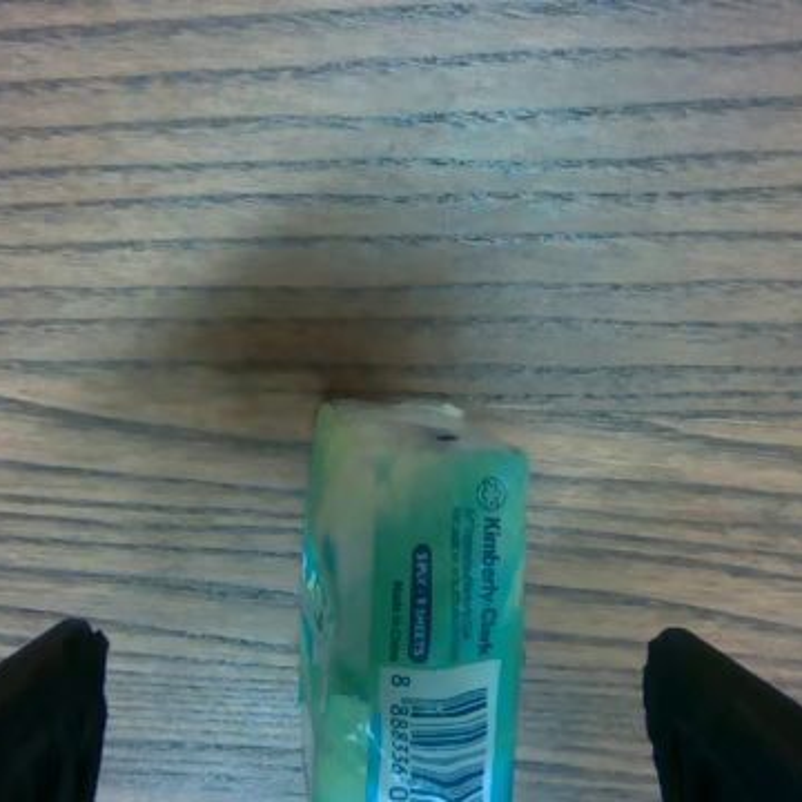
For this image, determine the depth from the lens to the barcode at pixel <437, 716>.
~7.8 cm
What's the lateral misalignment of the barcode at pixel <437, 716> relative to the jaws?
Right by 0.5 cm
